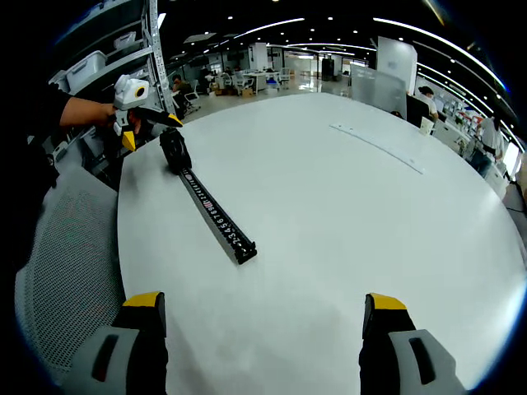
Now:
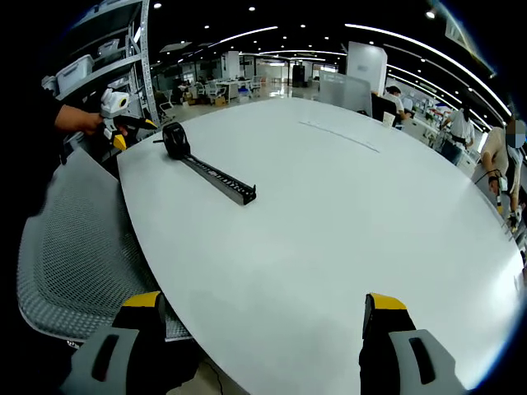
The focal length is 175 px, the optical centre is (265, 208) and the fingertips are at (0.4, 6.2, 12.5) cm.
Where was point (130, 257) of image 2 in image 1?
[115, 289]
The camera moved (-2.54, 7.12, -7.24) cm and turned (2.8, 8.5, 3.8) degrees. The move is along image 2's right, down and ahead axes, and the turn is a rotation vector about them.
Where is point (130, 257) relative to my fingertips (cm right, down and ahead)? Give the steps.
Match in image 1: (115, 289)
Lens distortion: too large to triangulate
Depth ≈ 19.8 cm
Right of the camera ≈ -20.5 cm
Down from the camera ≈ 7.3 cm
From the fingertips = (right, down, depth) − fingertips = (-20.5, 7.3, 19.8) − (0.4, 6.2, 12.5) = (-20.9, 1.1, 7.3) cm
Between the fingers? no
